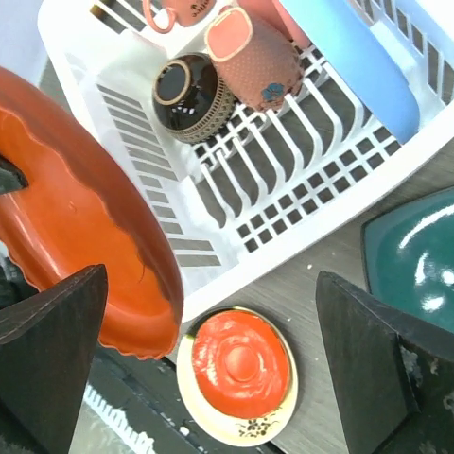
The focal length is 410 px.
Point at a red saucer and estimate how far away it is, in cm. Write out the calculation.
Pixel: (240, 363)
Opposite edges: (223, 312), (258, 417)
Span in the image = √((258 − 223)² + (417 − 312)²) = 111 px
Real span ≈ 11.6 cm
Depth = focal length × real span ÷ span in the image = 410 × 11.6 ÷ 111 = 42.8 cm
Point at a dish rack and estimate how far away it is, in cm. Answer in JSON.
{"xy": [249, 193], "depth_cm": 49.0}
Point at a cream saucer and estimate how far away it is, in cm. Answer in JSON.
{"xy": [238, 432], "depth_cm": 44.9}
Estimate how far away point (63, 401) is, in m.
0.11
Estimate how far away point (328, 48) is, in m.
0.26
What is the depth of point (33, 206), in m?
0.24
